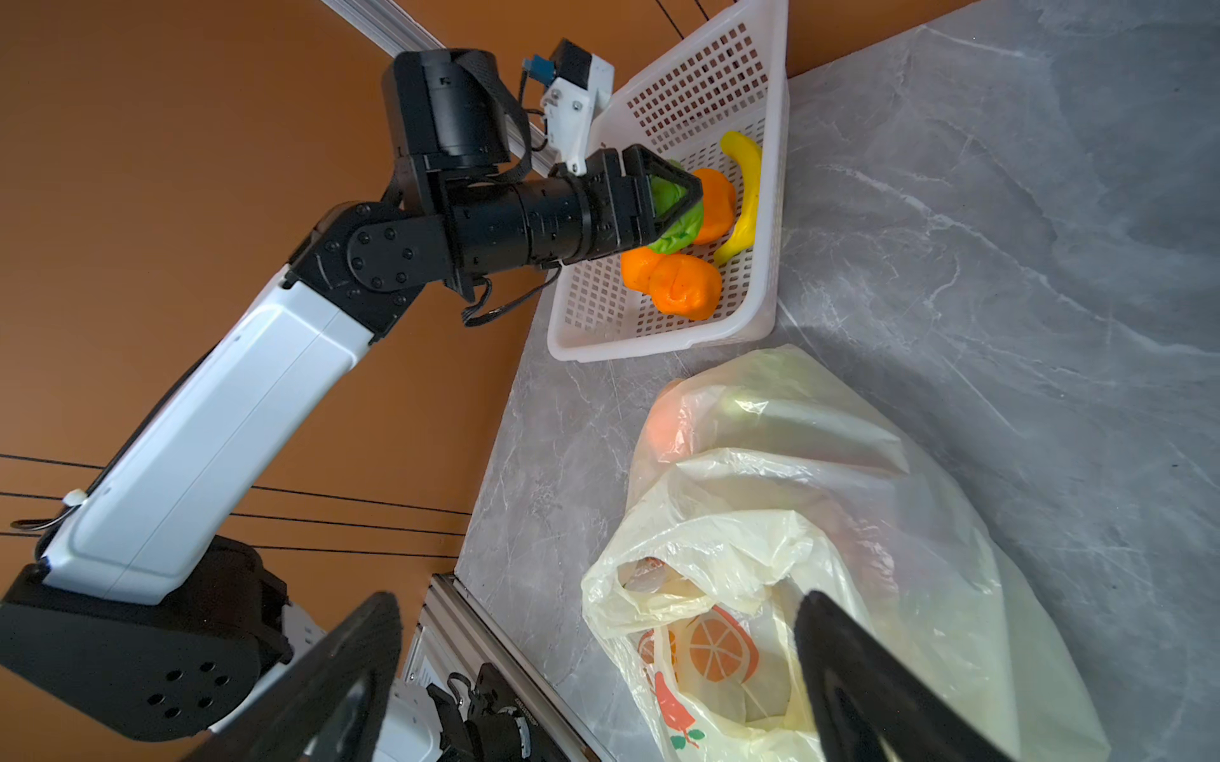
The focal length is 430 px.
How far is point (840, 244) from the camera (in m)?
0.40
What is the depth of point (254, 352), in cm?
23.7
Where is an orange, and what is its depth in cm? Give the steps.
Location: (684, 281)
Endpoints: (649, 278), (721, 294)
Apparent size = sqrt((721 - 649)^2 + (294 - 278)^2) = 74 px
Physical size: about 7.5 cm
Depth = focal length * physical size / apparent size = 430 * 7.5 / 74 = 43.6 cm
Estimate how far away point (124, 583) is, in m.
0.23
